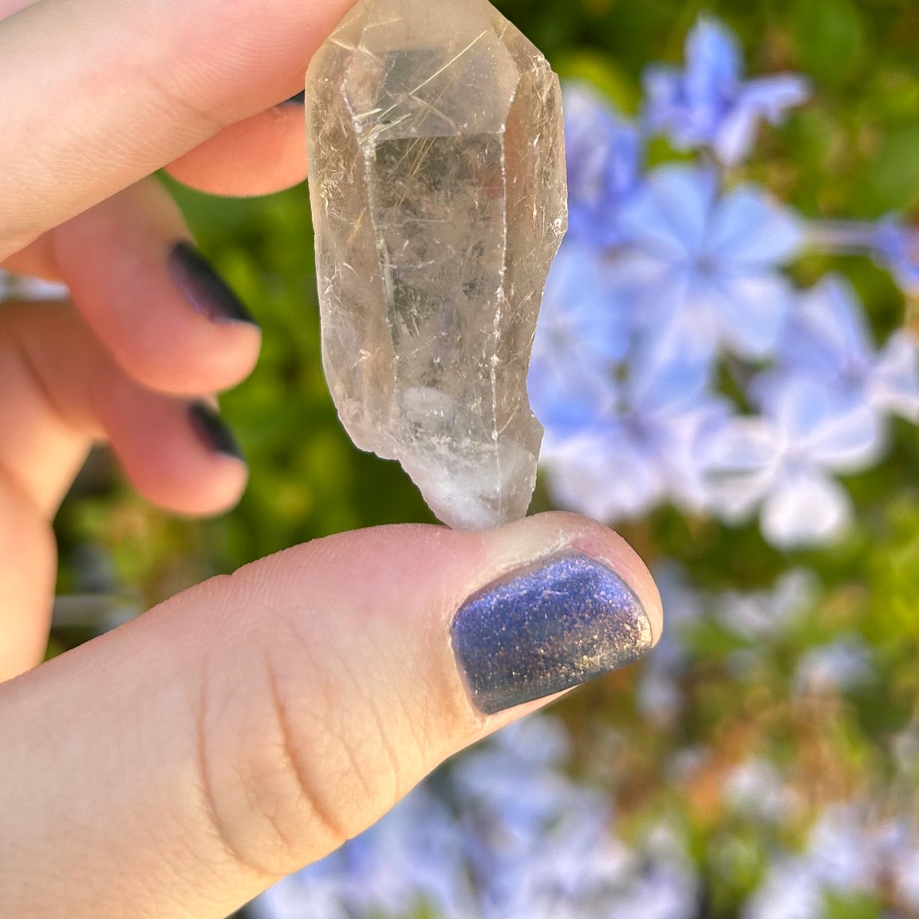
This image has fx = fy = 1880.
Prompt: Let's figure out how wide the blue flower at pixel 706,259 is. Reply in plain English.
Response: The real width of the blue flower at pixel 706,259 is roughly 1 inch.

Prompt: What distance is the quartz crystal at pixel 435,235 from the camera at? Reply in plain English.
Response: From where the picture was taken, the quartz crystal at pixel 435,235 is about 7 inches away.

